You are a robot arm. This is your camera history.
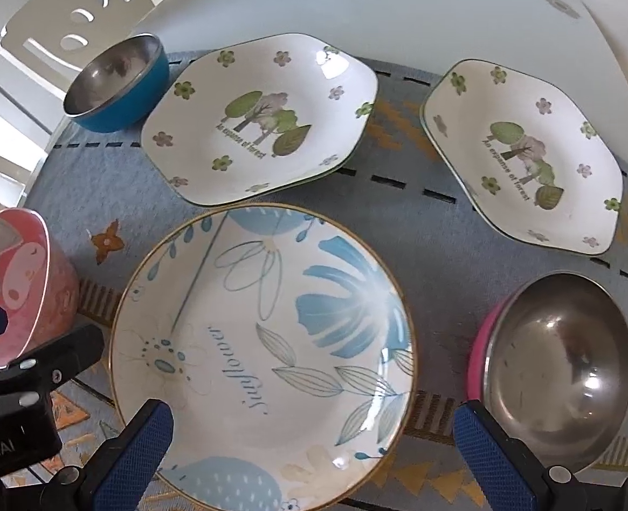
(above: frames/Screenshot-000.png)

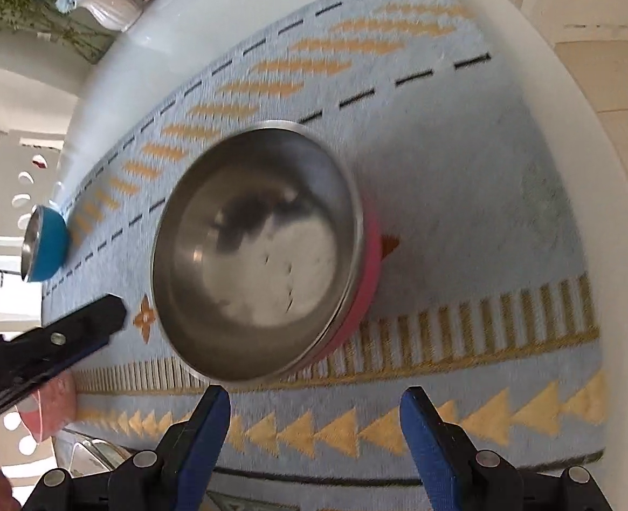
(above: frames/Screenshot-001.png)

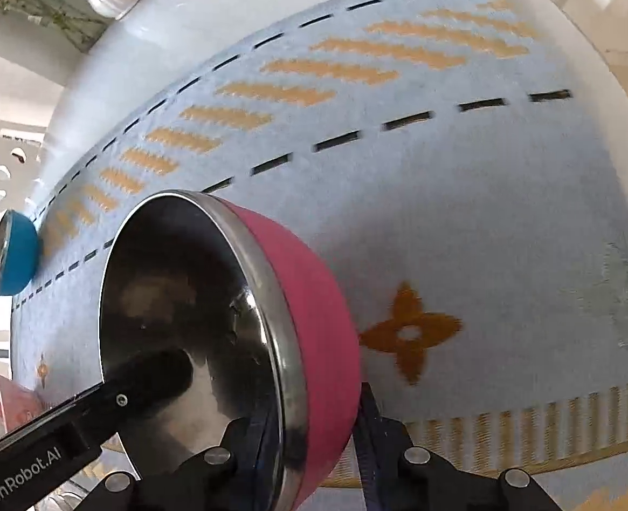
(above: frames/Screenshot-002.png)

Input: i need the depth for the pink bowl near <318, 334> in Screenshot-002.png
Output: About 8.0 centimetres from the camera.
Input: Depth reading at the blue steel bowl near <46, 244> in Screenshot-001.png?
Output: Roughly 35.2 centimetres from the viewpoint.
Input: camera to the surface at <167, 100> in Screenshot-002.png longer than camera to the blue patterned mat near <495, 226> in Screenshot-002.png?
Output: Yes.
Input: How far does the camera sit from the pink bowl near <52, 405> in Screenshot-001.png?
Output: Estimated at 28.1 centimetres.
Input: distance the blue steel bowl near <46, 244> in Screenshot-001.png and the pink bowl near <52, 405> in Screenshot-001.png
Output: roughly 21.7 centimetres
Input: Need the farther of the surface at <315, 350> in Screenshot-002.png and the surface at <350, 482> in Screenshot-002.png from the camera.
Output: The surface at <350, 482> in Screenshot-002.png.
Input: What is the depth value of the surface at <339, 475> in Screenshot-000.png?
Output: Estimated at 16.1 centimetres.
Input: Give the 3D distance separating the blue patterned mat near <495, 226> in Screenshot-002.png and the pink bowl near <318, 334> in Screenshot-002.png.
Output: That's roughly 9.4 centimetres.
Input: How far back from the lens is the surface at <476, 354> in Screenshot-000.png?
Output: Depth: 16.0 centimetres.
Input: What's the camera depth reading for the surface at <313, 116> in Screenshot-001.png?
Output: I'd say 21.3 centimetres.
